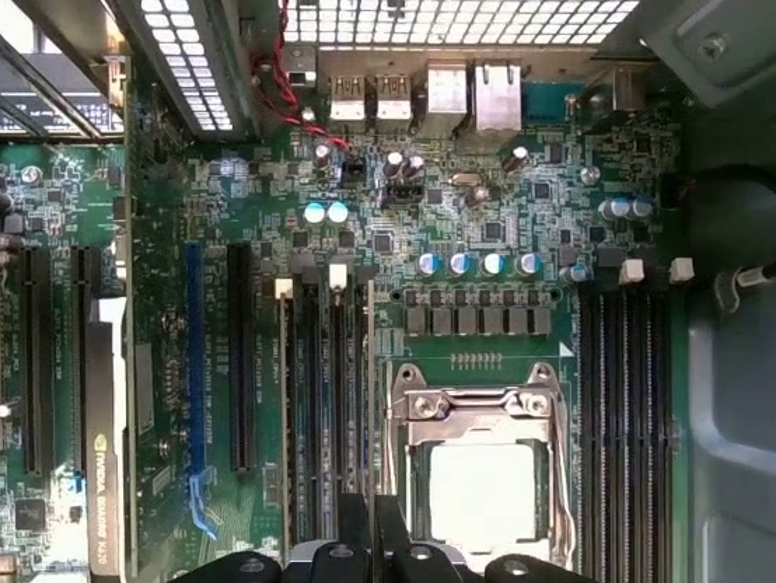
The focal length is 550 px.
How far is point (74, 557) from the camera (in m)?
0.223
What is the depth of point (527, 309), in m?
0.222
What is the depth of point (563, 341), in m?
0.228
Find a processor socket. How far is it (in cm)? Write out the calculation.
Pixel: (485, 451)
Edges: (404, 469), (568, 462)
Size in the image = sqrt((568 - 404)**2 + (469 - 462)**2) = 164 px
Real size ~ 6.7 cm
Distance from the camera = focal length * real size / size in the image = 550 * 6.7 / 164 = 22.5 cm
